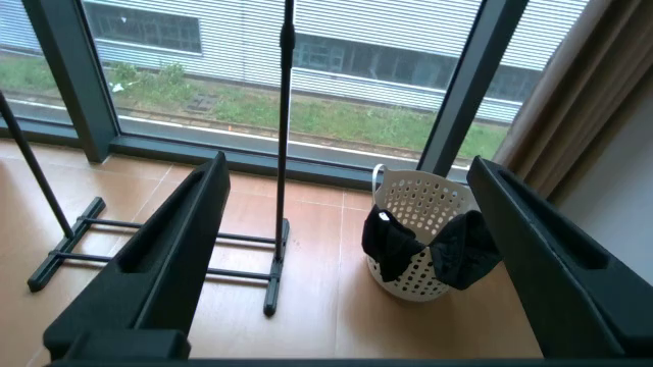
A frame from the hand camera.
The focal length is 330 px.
The range from the camera to the spot at x=246, y=137 is 105 cm.
Straight-line distance, the spot at x=246, y=137 to the spot at x=194, y=119: 19 cm.
The spot at x=194, y=119 appears at a camera distance of 107 cm.
